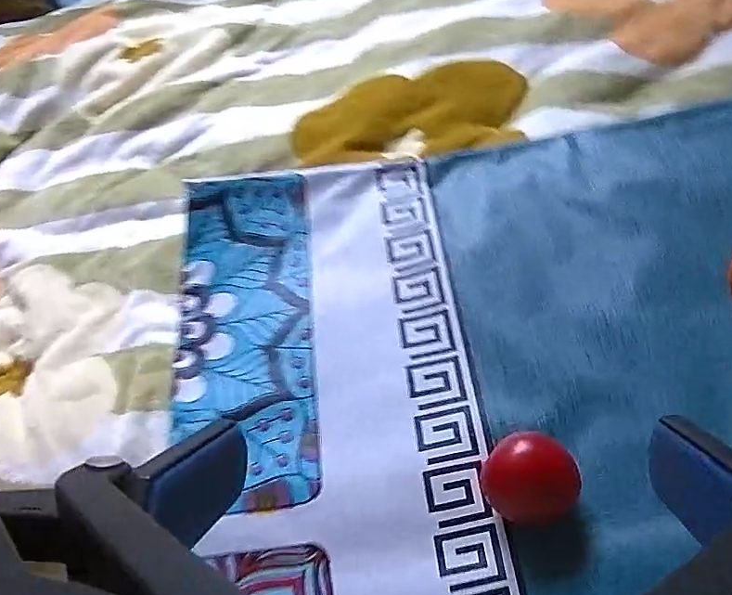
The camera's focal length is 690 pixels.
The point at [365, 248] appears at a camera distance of 33.1 centimetres.
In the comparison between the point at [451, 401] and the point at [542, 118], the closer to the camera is the point at [451, 401].
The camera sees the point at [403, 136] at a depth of 69.7 centimetres.
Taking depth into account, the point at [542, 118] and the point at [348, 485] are 49.7 centimetres apart.
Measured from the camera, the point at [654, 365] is 25.6 centimetres away.
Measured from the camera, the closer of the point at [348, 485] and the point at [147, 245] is the point at [348, 485].
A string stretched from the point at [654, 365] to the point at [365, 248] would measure 14.5 centimetres.
